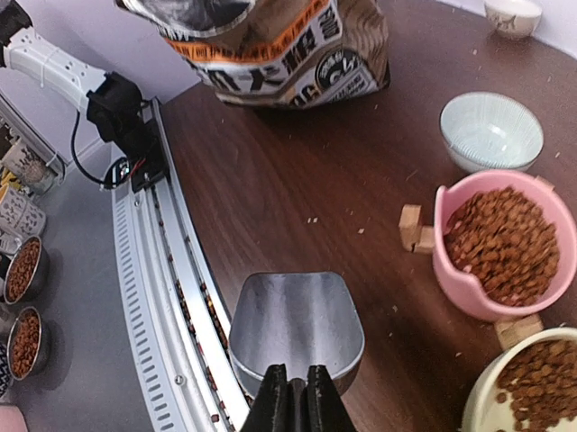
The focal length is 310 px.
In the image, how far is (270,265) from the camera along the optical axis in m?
0.306

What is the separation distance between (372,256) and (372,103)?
232 mm

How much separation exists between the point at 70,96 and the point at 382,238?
0.482 metres

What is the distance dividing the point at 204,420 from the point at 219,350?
2.84 inches

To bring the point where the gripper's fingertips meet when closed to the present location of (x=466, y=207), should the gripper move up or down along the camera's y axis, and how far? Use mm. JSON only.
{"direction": "up", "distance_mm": 60}

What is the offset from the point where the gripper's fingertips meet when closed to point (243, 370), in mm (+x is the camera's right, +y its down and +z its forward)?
(-19, 2, 8)

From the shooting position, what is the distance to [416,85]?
39.9cm

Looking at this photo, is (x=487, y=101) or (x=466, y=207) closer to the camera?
(x=466, y=207)

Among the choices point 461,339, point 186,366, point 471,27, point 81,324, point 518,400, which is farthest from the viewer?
point 471,27

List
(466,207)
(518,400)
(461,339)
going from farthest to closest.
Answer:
(466,207) → (461,339) → (518,400)

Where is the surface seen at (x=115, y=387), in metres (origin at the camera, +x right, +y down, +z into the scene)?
(-0.201, 0.197, 0.269)

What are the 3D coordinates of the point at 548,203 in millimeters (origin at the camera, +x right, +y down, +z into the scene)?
(221, -9, 200)

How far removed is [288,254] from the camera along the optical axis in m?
0.308

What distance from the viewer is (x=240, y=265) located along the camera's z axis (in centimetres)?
31.8

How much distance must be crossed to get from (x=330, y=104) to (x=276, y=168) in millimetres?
133

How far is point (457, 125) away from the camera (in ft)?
0.940

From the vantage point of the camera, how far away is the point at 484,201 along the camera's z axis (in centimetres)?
23.5

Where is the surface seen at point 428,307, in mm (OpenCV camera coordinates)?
(116, 80, 237)

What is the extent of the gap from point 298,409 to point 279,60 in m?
0.261

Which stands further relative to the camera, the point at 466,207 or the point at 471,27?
the point at 471,27

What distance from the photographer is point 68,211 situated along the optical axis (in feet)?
1.608

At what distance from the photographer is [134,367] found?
0.911 ft

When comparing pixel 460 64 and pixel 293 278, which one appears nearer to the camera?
pixel 293 278

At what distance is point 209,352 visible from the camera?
0.270 meters

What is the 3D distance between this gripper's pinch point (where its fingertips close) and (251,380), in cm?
1.9

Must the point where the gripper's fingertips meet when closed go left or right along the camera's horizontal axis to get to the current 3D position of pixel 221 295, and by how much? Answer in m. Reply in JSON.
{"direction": "left", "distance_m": 0.076}

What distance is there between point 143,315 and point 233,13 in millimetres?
319
